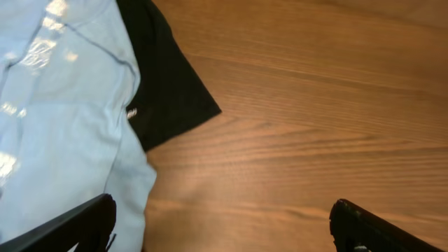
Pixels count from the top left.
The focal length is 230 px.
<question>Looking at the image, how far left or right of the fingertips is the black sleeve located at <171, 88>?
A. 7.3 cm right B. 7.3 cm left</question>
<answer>B. 7.3 cm left</answer>
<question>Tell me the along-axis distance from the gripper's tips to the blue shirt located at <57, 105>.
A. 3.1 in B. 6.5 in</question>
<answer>B. 6.5 in</answer>
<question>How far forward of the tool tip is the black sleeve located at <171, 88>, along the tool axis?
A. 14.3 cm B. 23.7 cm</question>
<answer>B. 23.7 cm</answer>
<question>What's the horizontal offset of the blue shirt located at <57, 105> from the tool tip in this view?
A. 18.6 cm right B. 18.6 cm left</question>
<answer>B. 18.6 cm left</answer>
